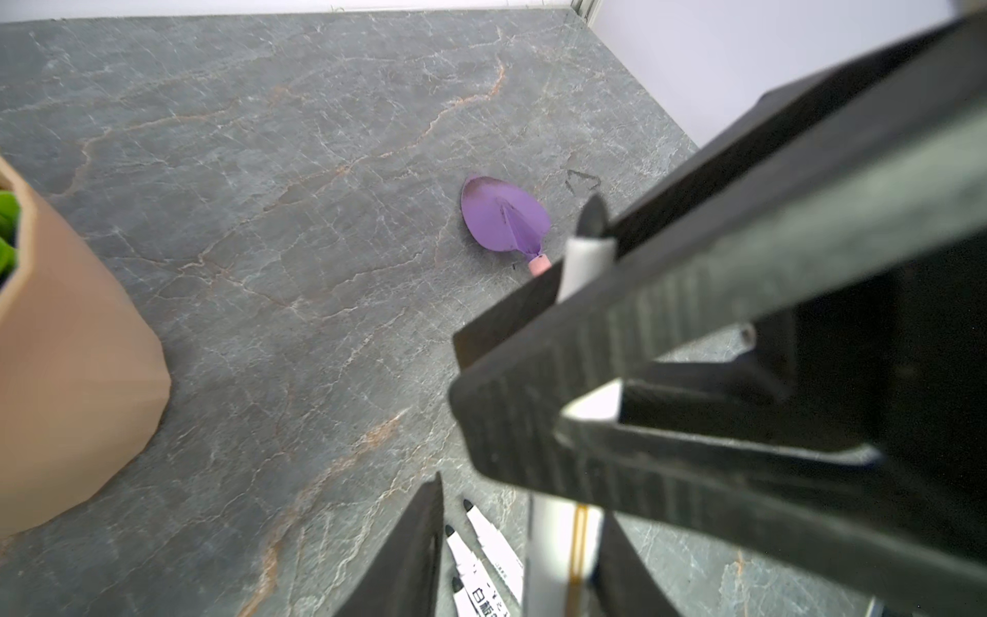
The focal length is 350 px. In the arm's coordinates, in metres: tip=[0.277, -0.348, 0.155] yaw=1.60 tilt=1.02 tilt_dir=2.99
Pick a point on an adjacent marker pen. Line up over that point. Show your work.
Adjacent marker pen: at (460, 556)
Spot straight below the gripper: (431, 515)
Gap right in the image ≈ 0.017 m
Gap up in the image ≈ -0.019 m
Image right, in the arm's axes = (cos(yaw), sin(yaw)) = (cos(1.60), sin(1.60)) = (-0.029, 1.000)
Image up, in the arm's axes = (-sin(yaw), cos(yaw)) = (-1.000, -0.029)
Move = gap right × image right + gap up × image up = 0.017 × (-0.029, 1.000) + (-0.019) × (-1.000, -0.029) = (0.019, 0.018) m
New position = tip + move = (0.277, -0.348) + (0.019, 0.018) = (0.296, -0.330) m
Length of the move = √(0.019² + 0.018²) = 0.026 m
Lined up before moving (within 0.02 m)? 0.026 ≥ 0.02, so no
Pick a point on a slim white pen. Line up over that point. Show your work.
Slim white pen: at (498, 551)
Spot straight below the gripper: (431, 515)
Gap right in the image ≈ -0.006 m, after correcting for the viewing angle (in raw pixels, the point is right of the landing spot)
Gap up in the image ≈ -0.009 m
Image right, in the arm's axes = (cos(yaw), sin(yaw)) = (cos(1.60), sin(1.60)) = (-0.029, 1.000)
Image up, in the arm's axes = (-sin(yaw), cos(yaw)) = (-1.000, -0.029)
Move = gap right × image right + gap up × image up = -0.006 × (-0.029, 1.000) + (-0.009) × (-1.000, -0.029) = (0.009, -0.006) m
New position = tip + move = (0.277, -0.348) + (0.009, -0.006) = (0.286, -0.354) m
Length of the move = √(0.009² + (-0.006)²) = 0.011 m
Lined up before moving (within 0.02 m)? 0.011 < 0.02, so yes
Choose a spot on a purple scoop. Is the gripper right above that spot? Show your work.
Purple scoop: at (505, 217)
Spot straight below the gripper: (431, 515)
Gap right in the image ≈ 0.039 m
Gap up in the image ≈ 0.204 m
Image right, in the arm's axes = (cos(yaw), sin(yaw)) = (cos(1.60), sin(1.60)) = (-0.029, 1.000)
Image up, in the arm's axes = (-sin(yaw), cos(yaw)) = (-1.000, -0.029)
Move = gap right × image right + gap up × image up = 0.039 × (-0.029, 1.000) + 0.204 × (-1.000, -0.029) = (-0.205, 0.033) m
New position = tip + move = (0.277, -0.348) + (-0.205, 0.033) = (0.072, -0.315) m
Length of the move = √((-0.205)² + 0.033²) = 0.208 m
Lined up (within 0.02 m)? 0.208 ≥ 0.02, so no
